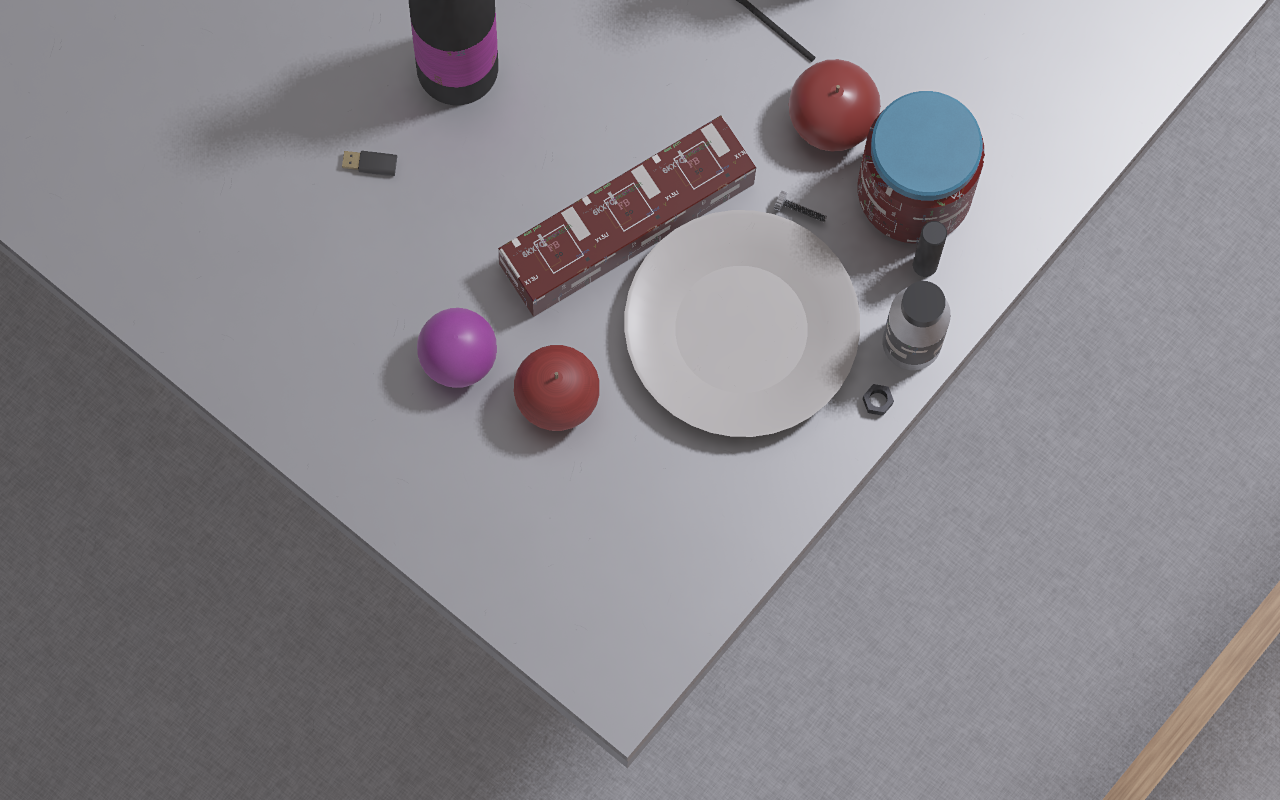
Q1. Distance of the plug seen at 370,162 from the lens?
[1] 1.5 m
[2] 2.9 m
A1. [2] 2.9 m

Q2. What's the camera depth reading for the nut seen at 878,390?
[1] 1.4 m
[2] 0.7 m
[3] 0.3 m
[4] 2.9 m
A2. [4] 2.9 m

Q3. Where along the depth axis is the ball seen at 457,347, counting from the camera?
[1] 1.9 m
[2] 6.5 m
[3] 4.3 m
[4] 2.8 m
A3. [4] 2.8 m

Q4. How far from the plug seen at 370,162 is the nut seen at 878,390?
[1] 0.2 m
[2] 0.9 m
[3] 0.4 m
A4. [3] 0.4 m

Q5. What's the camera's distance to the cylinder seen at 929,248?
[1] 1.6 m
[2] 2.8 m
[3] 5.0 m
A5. [2] 2.8 m

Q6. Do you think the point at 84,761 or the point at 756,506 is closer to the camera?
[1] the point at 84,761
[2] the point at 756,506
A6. [2] the point at 756,506

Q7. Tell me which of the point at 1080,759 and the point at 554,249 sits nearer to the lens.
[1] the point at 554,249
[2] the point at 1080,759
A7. [1] the point at 554,249

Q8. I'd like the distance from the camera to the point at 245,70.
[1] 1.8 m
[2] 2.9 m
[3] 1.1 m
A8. [2] 2.9 m

